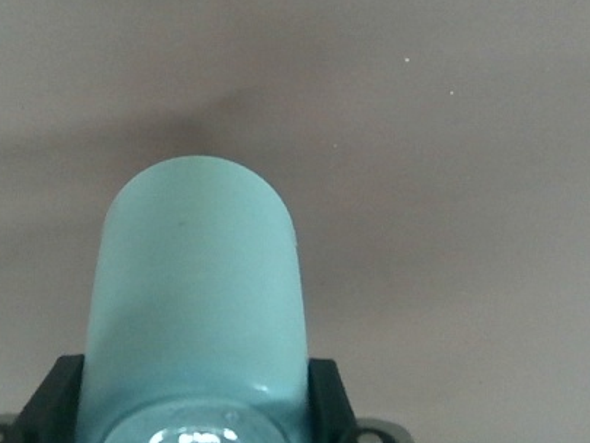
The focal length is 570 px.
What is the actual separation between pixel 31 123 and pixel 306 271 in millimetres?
180

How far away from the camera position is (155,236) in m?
0.157

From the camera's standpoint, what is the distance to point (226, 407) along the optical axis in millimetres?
125

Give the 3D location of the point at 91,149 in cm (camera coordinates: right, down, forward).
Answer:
(-10.8, -3.8, 28.6)

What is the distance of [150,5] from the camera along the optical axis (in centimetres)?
25.2

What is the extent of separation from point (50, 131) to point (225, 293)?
0.186 metres

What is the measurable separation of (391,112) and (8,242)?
0.742 ft

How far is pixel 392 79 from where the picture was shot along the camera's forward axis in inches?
11.48

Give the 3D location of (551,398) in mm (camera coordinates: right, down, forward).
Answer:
(189, 131, 449)

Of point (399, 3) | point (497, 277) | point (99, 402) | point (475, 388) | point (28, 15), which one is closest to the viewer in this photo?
point (99, 402)

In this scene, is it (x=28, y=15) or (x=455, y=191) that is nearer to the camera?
(x=28, y=15)

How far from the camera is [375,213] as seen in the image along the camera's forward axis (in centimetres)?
33.5

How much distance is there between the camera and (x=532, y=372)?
16.92 inches

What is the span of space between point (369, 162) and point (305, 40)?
79 millimetres

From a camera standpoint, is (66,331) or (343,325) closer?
(66,331)

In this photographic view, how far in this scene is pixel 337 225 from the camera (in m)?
0.336

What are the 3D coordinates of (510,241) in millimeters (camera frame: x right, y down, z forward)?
(131, 11, 361)

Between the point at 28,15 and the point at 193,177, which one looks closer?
the point at 193,177

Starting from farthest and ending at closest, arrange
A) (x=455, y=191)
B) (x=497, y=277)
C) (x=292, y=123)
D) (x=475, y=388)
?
1. (x=475, y=388)
2. (x=497, y=277)
3. (x=455, y=191)
4. (x=292, y=123)

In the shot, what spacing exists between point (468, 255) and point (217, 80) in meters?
0.191

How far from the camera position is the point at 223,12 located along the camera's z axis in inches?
10.22

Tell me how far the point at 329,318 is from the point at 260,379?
25.0cm

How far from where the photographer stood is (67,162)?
0.288 m
